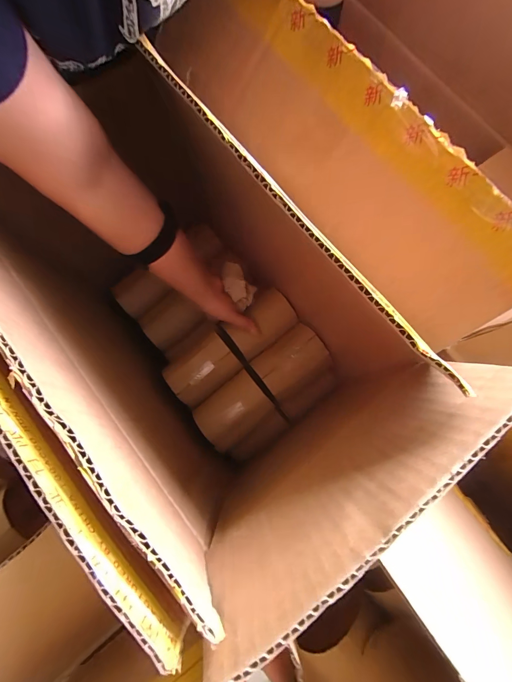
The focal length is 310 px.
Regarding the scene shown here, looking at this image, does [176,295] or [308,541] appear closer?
[308,541]

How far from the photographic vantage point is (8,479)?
0.33 metres

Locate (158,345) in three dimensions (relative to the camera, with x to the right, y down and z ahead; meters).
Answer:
(-0.180, 0.008, 0.565)

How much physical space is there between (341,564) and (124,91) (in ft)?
1.66

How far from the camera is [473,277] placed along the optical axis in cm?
25.2

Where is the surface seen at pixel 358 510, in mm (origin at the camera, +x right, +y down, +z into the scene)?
(58, 97, 174)

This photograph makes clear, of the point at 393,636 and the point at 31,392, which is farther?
the point at 393,636

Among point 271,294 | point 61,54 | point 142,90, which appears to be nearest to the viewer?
point 61,54

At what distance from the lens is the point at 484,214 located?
0.24 meters

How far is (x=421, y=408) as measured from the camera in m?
0.22

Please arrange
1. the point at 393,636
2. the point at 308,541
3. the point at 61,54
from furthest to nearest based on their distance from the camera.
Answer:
the point at 393,636
the point at 61,54
the point at 308,541

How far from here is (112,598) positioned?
13.5cm

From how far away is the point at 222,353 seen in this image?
476 millimetres

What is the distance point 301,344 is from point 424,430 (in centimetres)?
27.9

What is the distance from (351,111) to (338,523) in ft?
1.07

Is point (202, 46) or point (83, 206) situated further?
point (202, 46)

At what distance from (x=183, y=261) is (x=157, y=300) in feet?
0.80

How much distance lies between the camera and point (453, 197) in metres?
0.25

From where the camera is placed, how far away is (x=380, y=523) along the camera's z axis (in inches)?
6.09

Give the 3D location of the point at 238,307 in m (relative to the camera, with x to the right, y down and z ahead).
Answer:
(-0.027, -0.051, 0.468)

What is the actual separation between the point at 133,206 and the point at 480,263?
1.025 ft

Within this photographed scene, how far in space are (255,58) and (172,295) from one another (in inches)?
15.12

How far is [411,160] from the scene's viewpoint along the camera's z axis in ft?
0.84
